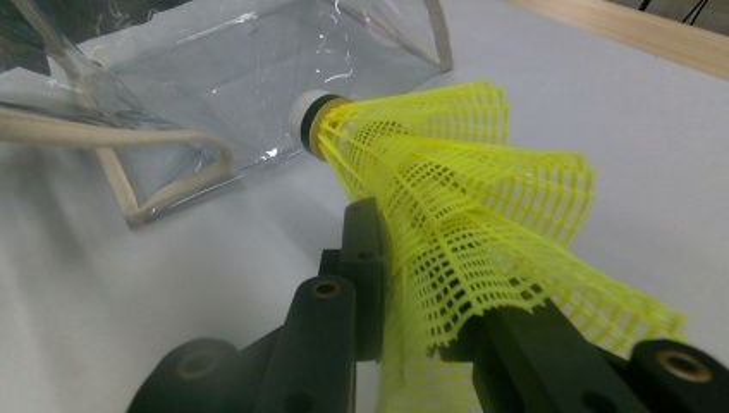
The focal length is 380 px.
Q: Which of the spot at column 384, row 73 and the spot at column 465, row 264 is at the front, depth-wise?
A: the spot at column 465, row 264
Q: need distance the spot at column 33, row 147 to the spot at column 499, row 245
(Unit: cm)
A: about 34.2 cm
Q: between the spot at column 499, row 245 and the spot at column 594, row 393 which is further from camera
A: the spot at column 499, row 245
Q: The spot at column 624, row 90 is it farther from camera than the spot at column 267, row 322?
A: yes
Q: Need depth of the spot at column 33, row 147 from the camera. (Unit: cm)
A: about 27.6 cm
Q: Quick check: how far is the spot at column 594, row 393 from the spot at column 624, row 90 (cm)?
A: about 27.3 cm
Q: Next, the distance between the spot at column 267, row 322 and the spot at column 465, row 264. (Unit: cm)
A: about 12.8 cm
